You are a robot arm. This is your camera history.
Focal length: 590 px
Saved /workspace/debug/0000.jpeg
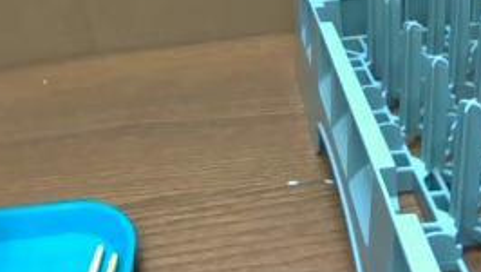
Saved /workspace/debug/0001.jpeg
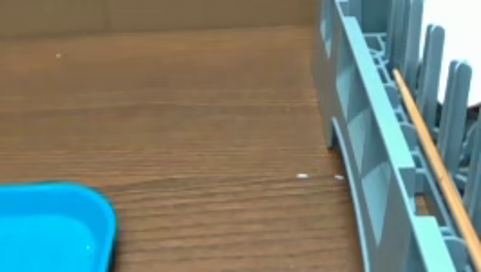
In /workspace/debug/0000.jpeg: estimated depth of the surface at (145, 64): 60 cm.
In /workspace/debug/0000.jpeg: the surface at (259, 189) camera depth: 41 cm.
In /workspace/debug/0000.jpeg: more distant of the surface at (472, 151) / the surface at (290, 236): The surface at (290, 236).
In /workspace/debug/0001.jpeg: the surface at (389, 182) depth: 26 cm.
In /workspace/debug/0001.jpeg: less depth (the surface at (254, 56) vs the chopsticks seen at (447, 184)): The chopsticks seen at (447, 184).
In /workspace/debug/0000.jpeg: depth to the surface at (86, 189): 43 cm.
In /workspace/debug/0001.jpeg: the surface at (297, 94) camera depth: 50 cm.
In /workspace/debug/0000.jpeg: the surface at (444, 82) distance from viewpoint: 33 cm.
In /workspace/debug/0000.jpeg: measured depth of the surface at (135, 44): 62 cm.
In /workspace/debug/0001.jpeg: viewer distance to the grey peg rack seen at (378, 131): 28 cm.
